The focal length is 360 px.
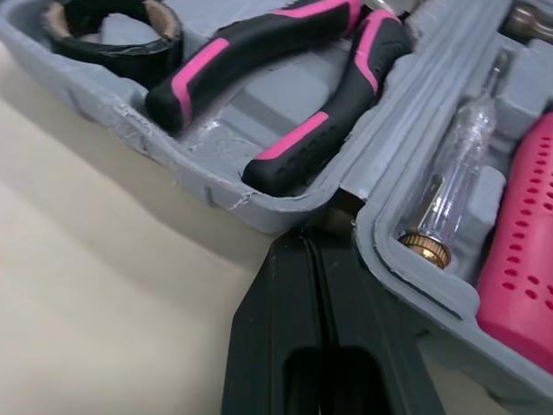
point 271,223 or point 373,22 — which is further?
point 373,22

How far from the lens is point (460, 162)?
0.108m

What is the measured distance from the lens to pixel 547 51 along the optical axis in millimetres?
155

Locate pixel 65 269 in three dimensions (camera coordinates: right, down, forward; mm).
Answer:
(-53, 16, 88)

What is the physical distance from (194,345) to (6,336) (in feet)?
0.136

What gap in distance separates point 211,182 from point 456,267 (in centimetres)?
7.3

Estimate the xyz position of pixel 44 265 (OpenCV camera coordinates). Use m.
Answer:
(-0.058, 0.015, 0.088)

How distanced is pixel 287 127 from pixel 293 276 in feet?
0.201

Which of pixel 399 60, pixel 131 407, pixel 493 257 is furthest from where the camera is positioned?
pixel 399 60

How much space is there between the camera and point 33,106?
113 mm

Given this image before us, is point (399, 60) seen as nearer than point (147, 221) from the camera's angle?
No

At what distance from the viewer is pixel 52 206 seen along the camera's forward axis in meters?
0.096

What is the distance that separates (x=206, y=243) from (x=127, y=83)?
0.168ft

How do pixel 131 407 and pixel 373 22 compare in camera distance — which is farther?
pixel 373 22

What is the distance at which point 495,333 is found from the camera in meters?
0.080

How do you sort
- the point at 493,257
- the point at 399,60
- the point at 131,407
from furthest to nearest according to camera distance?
the point at 399,60, the point at 493,257, the point at 131,407

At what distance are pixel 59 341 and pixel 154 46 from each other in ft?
0.287

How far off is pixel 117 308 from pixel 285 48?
0.335 ft

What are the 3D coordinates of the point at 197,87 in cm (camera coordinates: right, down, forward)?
(-2.3, -3.5, 10.2)

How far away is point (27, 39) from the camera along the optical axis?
0.097 metres

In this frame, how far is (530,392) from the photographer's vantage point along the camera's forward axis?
0.239ft

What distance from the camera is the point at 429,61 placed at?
13.1 centimetres

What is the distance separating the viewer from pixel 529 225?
9.8cm
